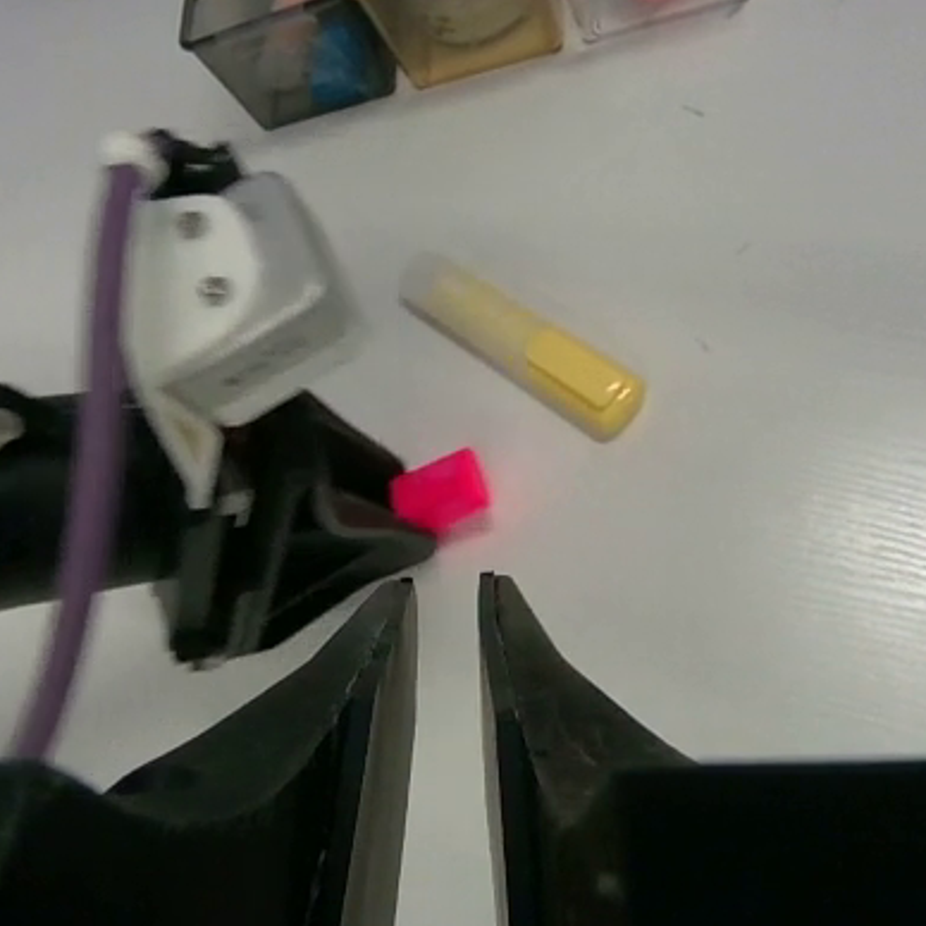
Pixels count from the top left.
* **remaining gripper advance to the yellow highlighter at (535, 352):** 7 in
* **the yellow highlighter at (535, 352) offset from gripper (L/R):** right 1 in
